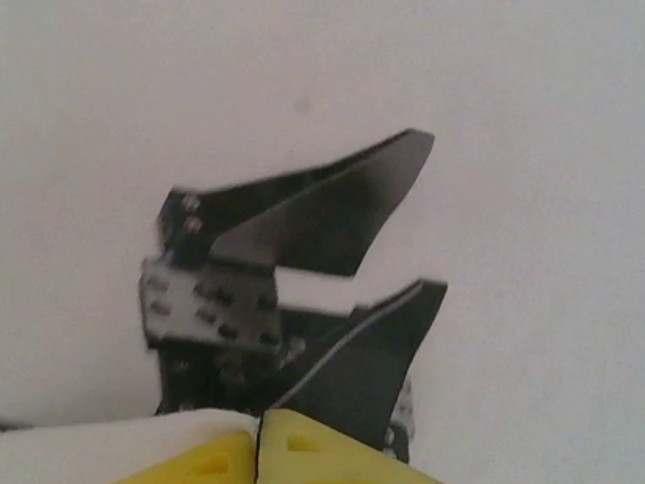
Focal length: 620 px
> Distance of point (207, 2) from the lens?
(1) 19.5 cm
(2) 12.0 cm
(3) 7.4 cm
2
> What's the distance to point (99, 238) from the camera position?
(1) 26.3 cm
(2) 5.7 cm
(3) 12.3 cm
3
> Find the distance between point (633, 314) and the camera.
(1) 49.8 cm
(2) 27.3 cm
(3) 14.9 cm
3
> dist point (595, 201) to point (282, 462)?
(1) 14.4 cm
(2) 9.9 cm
2
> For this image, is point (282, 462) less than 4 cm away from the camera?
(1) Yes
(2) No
2
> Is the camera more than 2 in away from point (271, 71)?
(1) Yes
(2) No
1
